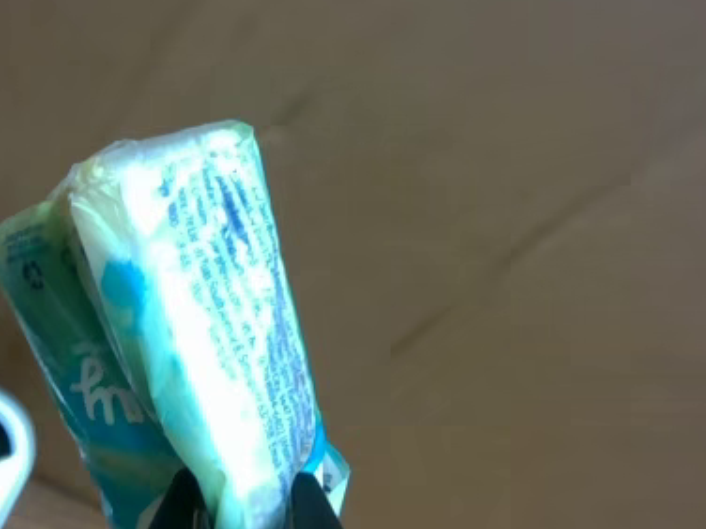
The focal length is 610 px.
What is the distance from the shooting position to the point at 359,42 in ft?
0.62

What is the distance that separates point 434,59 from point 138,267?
14.8 centimetres

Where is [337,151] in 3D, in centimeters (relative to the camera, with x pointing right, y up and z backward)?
(-0.6, 3.9, -21.1)

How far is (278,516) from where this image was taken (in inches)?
3.17

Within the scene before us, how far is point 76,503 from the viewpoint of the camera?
28.8cm

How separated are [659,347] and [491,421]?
0.08m

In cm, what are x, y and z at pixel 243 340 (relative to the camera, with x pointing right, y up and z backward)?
(-1.5, -1.1, -8.4)

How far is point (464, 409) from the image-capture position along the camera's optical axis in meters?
0.29

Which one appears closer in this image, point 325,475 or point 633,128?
point 325,475

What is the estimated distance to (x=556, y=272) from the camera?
9.59 inches

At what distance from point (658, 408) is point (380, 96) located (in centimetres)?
19.4

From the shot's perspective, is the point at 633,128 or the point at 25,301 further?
the point at 633,128

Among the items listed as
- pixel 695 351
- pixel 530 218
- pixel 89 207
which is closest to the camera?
pixel 89 207

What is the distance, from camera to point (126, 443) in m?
0.09

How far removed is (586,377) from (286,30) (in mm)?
192

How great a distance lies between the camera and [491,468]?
311 mm

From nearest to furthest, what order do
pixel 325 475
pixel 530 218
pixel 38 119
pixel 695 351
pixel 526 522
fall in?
1. pixel 325 475
2. pixel 38 119
3. pixel 530 218
4. pixel 695 351
5. pixel 526 522

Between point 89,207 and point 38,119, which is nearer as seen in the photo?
point 89,207

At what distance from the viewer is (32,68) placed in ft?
0.62

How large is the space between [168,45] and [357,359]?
0.15 meters

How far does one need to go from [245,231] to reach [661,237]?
0.637 feet

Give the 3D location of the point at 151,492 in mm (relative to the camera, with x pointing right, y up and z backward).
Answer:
(-31, -35, -88)

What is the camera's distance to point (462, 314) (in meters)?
0.25
